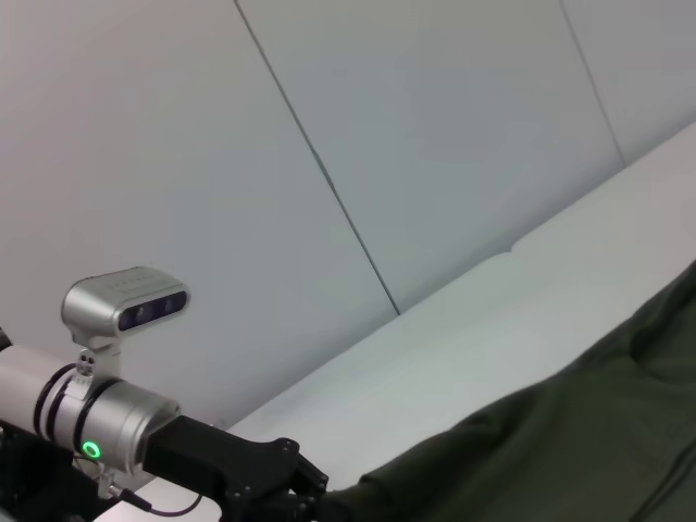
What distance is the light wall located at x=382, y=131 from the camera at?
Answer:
811 mm from the camera.
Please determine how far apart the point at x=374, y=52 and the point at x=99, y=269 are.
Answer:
About 404 mm apart.
